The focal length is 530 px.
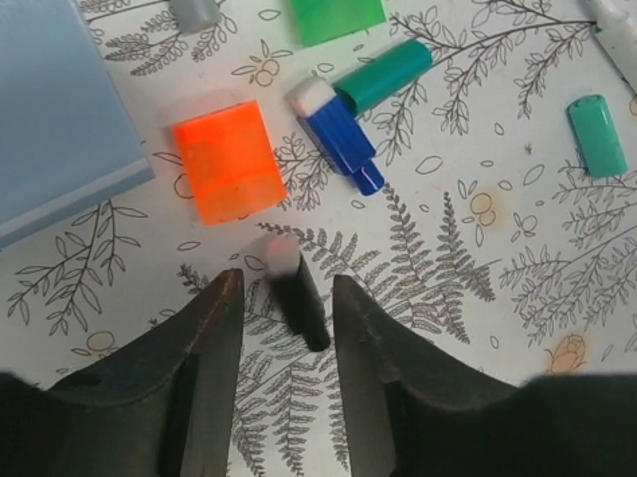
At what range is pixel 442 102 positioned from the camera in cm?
18.2

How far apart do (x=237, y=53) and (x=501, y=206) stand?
4.39 inches

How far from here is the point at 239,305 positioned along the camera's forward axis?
0.447ft

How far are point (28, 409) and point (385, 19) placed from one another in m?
0.151

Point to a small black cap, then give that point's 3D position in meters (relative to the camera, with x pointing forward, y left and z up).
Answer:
(305, 308), at (0.180, 0.004, -0.023)

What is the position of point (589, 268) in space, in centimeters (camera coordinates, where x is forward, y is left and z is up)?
(22.1, -11.1, -1.2)

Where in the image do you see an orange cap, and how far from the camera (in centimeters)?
(229, 159), 14.9 centimeters

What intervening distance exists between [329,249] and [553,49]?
0.109 m

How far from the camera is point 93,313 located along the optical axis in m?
0.159

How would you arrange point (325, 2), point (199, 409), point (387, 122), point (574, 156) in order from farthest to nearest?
point (574, 156), point (387, 122), point (325, 2), point (199, 409)

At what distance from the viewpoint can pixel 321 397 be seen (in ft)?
0.632

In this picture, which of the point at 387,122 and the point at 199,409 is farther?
the point at 387,122

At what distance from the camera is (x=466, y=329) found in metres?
0.208

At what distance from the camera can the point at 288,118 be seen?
16.5 centimetres

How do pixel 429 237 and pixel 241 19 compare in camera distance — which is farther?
pixel 429 237

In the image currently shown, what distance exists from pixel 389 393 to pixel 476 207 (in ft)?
0.458

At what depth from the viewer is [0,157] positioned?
0.130 m

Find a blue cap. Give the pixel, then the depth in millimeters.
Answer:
(343, 136), 160 millimeters

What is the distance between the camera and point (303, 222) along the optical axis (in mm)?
175

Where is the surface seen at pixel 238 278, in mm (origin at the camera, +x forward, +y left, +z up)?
(135, 21, -10)
